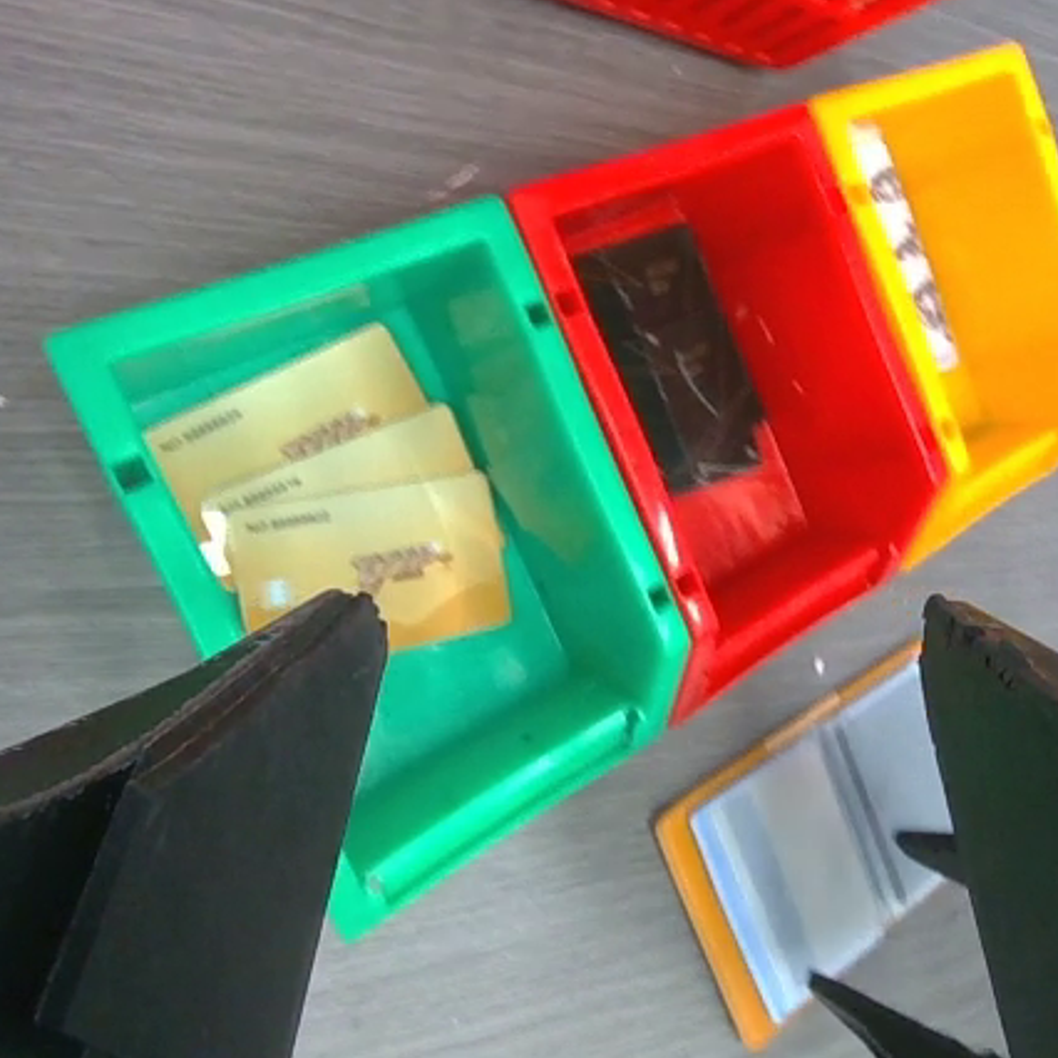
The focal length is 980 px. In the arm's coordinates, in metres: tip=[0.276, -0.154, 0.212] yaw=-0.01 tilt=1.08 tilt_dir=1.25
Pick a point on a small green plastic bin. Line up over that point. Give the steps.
Small green plastic bin: pixel (500, 721)
Where the gripper would land: (355, 615)
Offset right in the image ≈ 0.049 m
Offset up in the image ≈ -0.037 m
Image right, in the arm's axes = (cos(yaw), sin(yaw)) = (cos(-0.01), sin(-0.01)) = (1.000, -0.010)
Image up, in the arm's axes = (-sin(yaw), cos(yaw)) = (0.010, 1.000)
Move = offset right × image right + offset up × image up = 0.049 × (1.000, -0.010) + (-0.037) × (0.010, 1.000) = (0.049, -0.037) m
Goal = tip + move = (0.276, -0.154) + (0.049, -0.037) = (0.325, -0.191) m
Distance to move = √(0.049² + (-0.037)²) = 0.061 m
Lined up before the move (within 0.02 m)? 0.061 ≥ 0.02, so no
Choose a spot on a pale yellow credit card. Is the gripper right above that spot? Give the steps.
Pale yellow credit card: pixel (415, 547)
Where the gripper would land: (355, 615)
Offset right in the image ≈ 0.018 m
Offset up in the image ≈ 0.022 m
Image right, in the arm's axes = (cos(yaw), sin(yaw)) = (cos(-0.01), sin(-0.01)) = (1.000, -0.010)
Image up, in the arm's axes = (-sin(yaw), cos(yaw)) = (0.010, 1.000)
Move = offset right × image right + offset up × image up = 0.018 × (1.000, -0.010) + 0.022 × (0.010, 1.000) = (0.018, 0.022) m
Goal = tip + move = (0.276, -0.154) + (0.018, 0.022) = (0.294, -0.132) m
Distance to move = √(0.018² + 0.022²) = 0.028 m
Lined up (within 0.02 m)? 0.028 ≥ 0.02, so no
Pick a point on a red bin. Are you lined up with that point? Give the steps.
Red bin: pixel (771, 547)
Where the gripper would land: (355, 615)
Offset right in the image ≈ 0.164 m
Offset up in the image ≈ 0.027 m
Image right, in the arm's axes = (cos(yaw), sin(yaw)) = (cos(-0.01), sin(-0.01)) = (1.000, -0.010)
Image up, in the arm's axes = (-sin(yaw), cos(yaw)) = (0.010, 1.000)
Move = offset right × image right + offset up × image up = 0.164 × (1.000, -0.010) + 0.027 × (0.010, 1.000) = (0.164, 0.025) m
Goal = tip + move = (0.276, -0.154) + (0.164, 0.025) = (0.440, -0.129) m
Distance to move = √(0.164² + 0.025²) = 0.166 m
Lined up (within 0.02 m)? 0.166 ≥ 0.02, so no
